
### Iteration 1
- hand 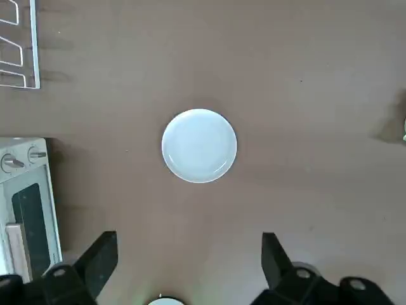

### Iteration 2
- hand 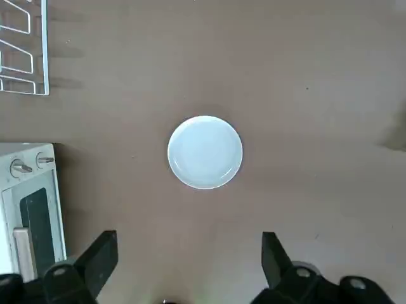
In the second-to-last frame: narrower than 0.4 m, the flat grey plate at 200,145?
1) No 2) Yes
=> 2) Yes
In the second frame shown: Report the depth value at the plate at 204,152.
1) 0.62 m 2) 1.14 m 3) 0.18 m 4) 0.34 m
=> 1) 0.62 m
